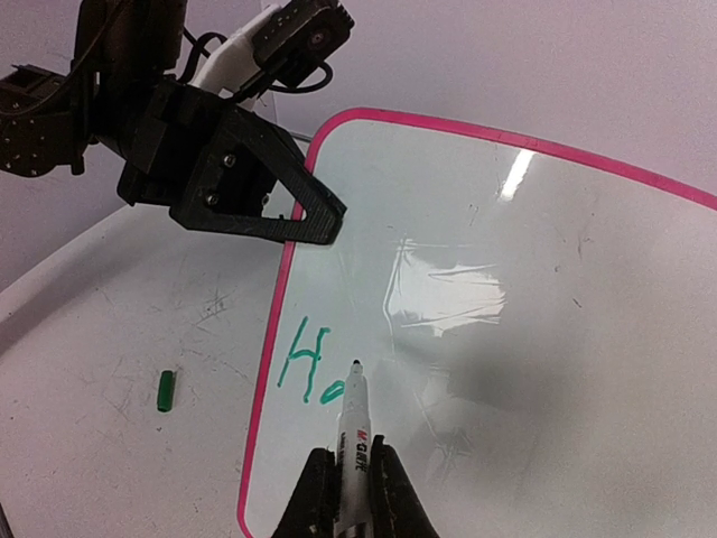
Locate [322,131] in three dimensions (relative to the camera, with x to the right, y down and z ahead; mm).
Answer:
(-13, -67, 178)

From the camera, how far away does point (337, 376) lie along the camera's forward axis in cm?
18.4

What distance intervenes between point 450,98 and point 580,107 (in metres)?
0.191

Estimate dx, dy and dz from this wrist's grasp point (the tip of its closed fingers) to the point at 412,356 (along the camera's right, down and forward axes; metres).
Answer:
(0.026, -0.013, 0.074)

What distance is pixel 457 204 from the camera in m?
0.155

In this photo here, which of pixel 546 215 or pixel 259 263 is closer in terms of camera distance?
pixel 546 215

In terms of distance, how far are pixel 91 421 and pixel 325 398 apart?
0.290 meters

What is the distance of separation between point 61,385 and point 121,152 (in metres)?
0.304

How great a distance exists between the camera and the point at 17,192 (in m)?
0.442

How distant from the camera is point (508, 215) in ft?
0.483

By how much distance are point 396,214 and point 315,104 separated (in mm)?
612

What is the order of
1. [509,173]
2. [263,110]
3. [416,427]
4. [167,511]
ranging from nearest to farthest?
1. [509,173]
2. [416,427]
3. [167,511]
4. [263,110]

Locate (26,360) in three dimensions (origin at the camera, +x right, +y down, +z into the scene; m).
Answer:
(-0.410, 0.114, 0.361)

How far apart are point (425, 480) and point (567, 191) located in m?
0.148

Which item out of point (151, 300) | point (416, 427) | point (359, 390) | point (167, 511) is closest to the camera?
point (359, 390)

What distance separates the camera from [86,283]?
0.463m

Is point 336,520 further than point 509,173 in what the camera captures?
No

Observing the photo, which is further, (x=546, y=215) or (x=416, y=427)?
(x=416, y=427)

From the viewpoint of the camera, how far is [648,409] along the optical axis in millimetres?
125

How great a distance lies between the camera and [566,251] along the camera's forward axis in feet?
0.454

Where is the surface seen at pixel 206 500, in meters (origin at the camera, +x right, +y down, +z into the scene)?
(-0.116, 0.186, 0.261)

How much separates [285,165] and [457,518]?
0.193 metres

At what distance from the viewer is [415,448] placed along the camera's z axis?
0.557 feet

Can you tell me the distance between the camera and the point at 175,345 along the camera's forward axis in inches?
14.97

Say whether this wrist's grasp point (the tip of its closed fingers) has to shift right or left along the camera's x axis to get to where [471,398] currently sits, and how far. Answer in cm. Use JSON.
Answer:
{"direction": "right", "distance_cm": 5.1}

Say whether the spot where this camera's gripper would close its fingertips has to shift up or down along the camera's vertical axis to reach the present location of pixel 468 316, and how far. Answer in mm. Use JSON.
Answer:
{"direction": "up", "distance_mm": 32}

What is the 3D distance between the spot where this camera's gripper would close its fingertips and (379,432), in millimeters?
88
